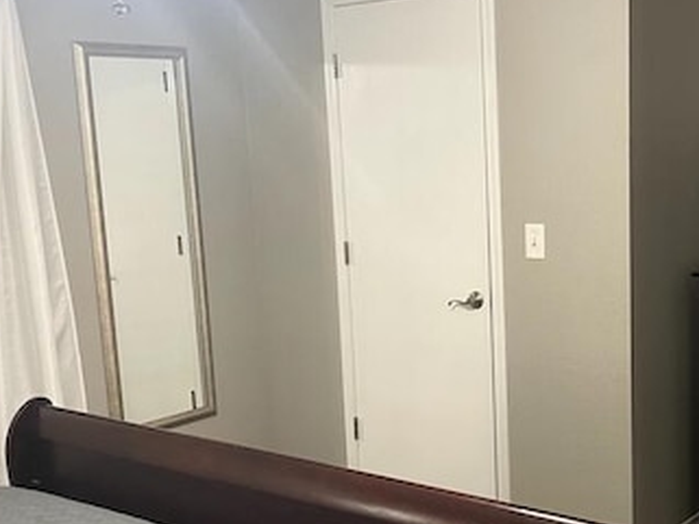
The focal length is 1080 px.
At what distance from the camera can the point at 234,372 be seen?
4.46 meters

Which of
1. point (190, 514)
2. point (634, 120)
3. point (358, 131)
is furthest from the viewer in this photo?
point (358, 131)

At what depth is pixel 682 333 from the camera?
375 centimetres

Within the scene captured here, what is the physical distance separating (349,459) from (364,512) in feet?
7.79

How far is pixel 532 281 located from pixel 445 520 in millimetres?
1881

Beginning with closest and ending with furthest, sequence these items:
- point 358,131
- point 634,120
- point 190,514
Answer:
point 190,514, point 634,120, point 358,131

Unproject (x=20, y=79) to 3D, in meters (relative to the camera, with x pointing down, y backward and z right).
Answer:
(-0.58, -3.59, -1.04)

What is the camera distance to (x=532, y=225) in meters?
3.64

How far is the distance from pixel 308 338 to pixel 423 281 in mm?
664

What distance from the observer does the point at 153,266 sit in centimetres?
415

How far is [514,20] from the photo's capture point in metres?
3.60

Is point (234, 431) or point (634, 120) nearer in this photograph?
point (634, 120)

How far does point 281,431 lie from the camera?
458 cm

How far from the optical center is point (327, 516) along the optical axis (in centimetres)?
206

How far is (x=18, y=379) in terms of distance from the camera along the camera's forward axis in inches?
143

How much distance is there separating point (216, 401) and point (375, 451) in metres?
0.67

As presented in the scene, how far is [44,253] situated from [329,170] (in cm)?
113

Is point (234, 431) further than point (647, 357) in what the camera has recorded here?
Yes

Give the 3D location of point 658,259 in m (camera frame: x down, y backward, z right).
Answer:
(-0.01, -3.57, 1.04)

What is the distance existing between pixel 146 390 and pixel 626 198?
192 centimetres

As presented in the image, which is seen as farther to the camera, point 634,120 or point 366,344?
point 366,344

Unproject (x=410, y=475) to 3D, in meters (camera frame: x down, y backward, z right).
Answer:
(0.83, -4.17, 0.24)

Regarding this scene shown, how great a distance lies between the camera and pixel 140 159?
13.4 ft
